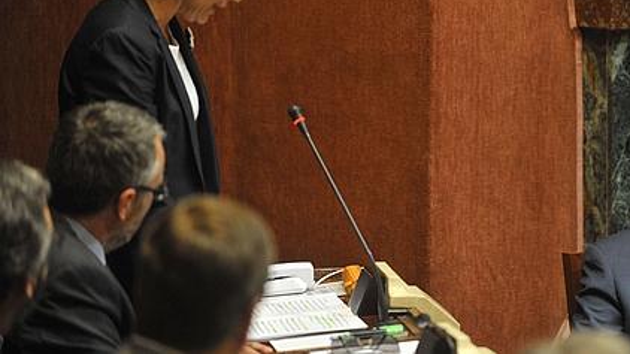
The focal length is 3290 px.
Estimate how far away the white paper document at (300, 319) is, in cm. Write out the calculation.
Edge pixels: (248, 334), (365, 323)
True size ≈ 27.0 cm
Apparent size = √((365 − 248)² + (334 − 323)²) = 118 px
Depth = focal length × true size ÷ apparent size = 3290 × 27.0 ÷ 118 = 752.8 cm
